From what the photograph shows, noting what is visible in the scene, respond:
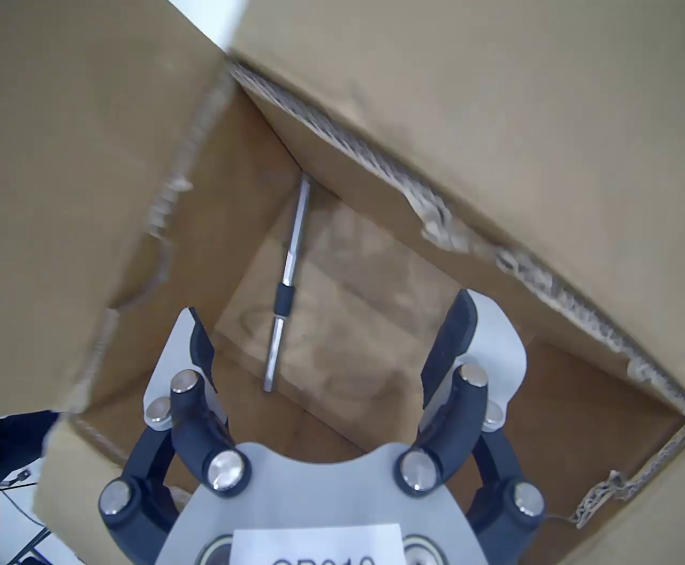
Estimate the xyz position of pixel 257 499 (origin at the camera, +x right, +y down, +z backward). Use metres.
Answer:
(-0.018, 0.053, -0.064)

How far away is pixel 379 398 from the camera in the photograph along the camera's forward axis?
0.29 m

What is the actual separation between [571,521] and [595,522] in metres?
0.02

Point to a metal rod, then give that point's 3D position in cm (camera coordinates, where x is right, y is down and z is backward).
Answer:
(286, 279), at (-4.7, -0.4, -27.5)

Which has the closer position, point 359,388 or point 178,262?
point 178,262

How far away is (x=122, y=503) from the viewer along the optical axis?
0.07 metres

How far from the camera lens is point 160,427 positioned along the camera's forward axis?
0.08 m

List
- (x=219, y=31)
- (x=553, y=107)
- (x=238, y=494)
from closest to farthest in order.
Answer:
(x=238, y=494), (x=553, y=107), (x=219, y=31)

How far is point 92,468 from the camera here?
6.12 inches

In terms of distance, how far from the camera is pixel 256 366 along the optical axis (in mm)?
298

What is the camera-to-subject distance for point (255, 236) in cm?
25.4

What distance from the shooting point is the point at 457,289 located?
0.26m

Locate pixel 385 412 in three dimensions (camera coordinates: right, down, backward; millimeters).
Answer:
(61, 145, -291)

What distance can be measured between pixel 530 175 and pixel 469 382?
8.7cm

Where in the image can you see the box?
(374, 107)

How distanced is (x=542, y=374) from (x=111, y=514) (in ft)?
1.03

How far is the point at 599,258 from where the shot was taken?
102 millimetres

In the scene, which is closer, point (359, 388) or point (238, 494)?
point (238, 494)

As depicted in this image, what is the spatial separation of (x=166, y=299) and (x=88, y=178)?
0.10 m
